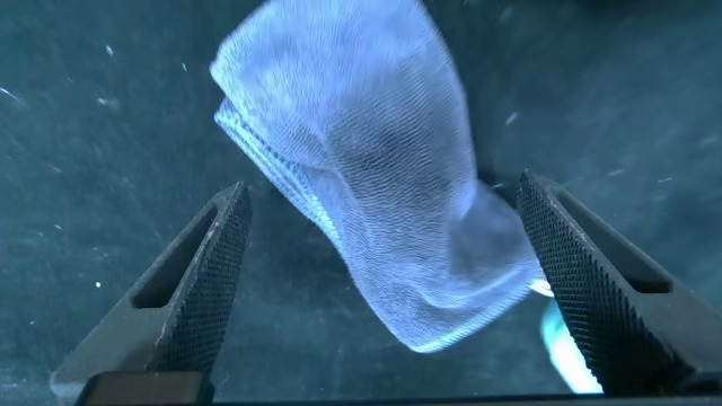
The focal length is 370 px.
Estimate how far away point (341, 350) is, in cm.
22.4
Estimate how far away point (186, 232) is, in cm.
9.6
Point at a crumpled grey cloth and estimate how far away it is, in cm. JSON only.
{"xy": [372, 169], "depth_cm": 11.8}
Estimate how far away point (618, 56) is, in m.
0.161
